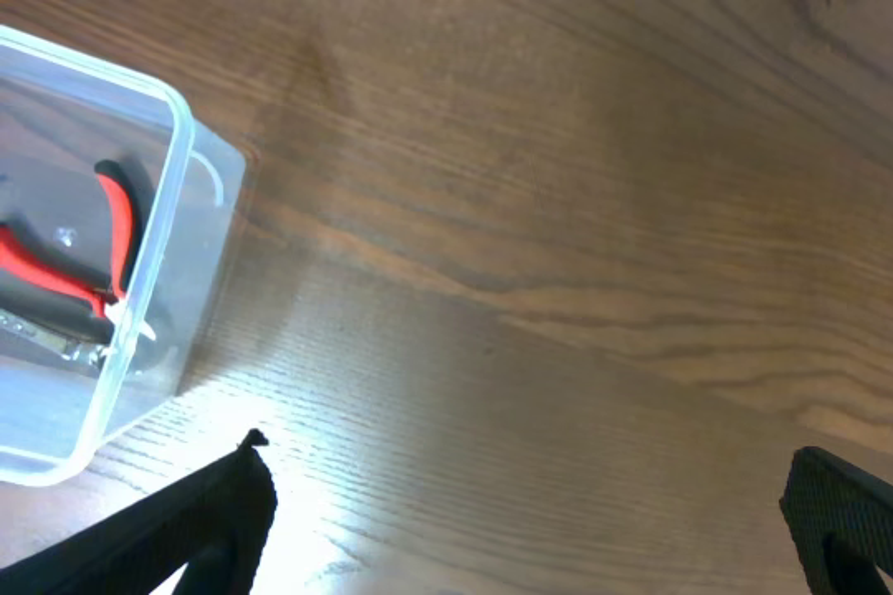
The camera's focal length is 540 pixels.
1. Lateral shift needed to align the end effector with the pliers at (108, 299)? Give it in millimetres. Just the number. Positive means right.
-245
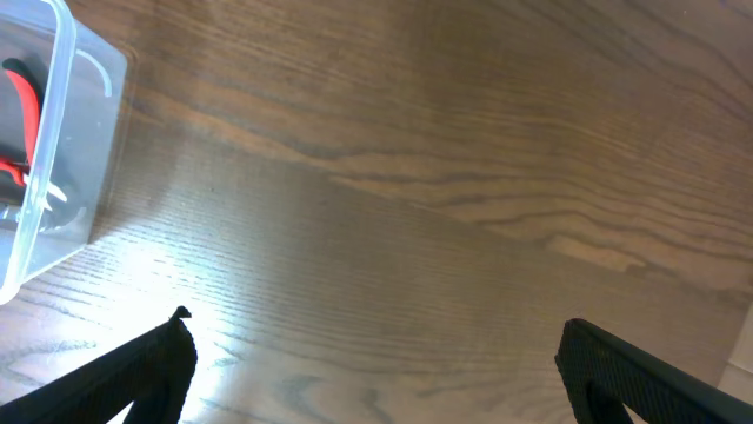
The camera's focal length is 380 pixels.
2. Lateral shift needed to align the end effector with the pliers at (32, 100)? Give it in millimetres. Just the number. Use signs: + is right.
-251
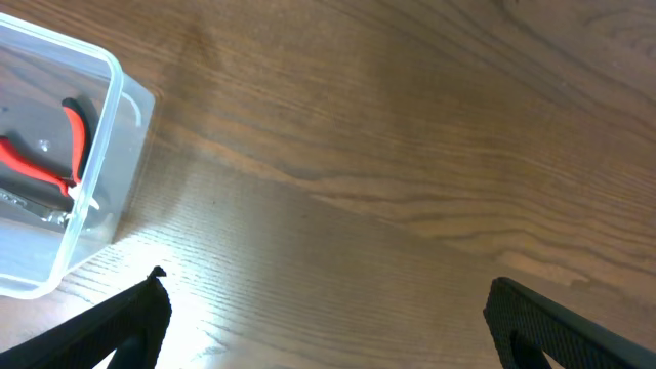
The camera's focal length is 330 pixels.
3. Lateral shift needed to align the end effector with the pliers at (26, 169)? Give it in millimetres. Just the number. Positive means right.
-281
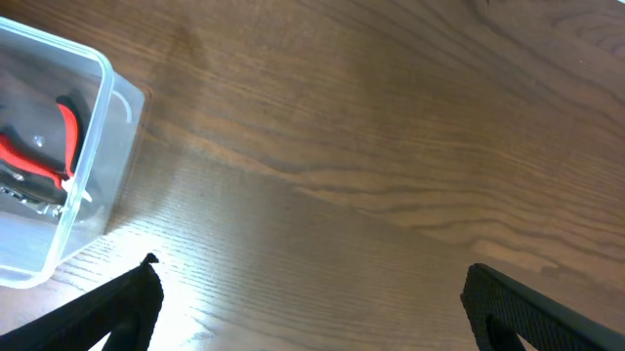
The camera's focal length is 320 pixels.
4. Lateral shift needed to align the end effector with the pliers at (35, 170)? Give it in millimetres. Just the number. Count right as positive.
-272
